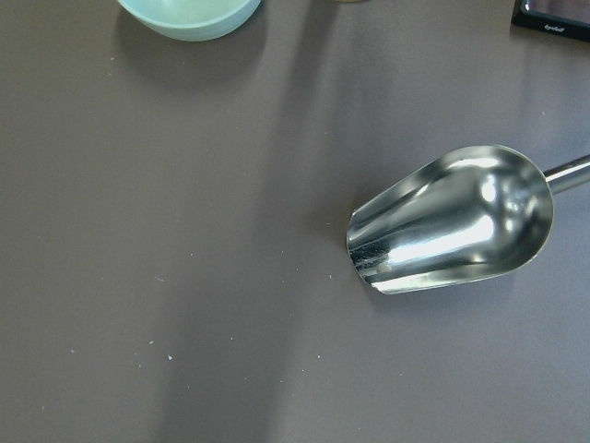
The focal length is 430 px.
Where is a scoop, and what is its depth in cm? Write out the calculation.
Pixel: (452, 221)
Opposite edges: (346, 235), (553, 200)
Size in pixels = sqrt((553 - 346)^2 + (235 - 200)^2) = 210 px
True size ≈ 15.3 cm
Depth = focal length * true size / size in pixels = 430 * 15.3 / 210 = 31.3 cm
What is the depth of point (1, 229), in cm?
35.8
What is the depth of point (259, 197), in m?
0.356
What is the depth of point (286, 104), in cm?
36.6
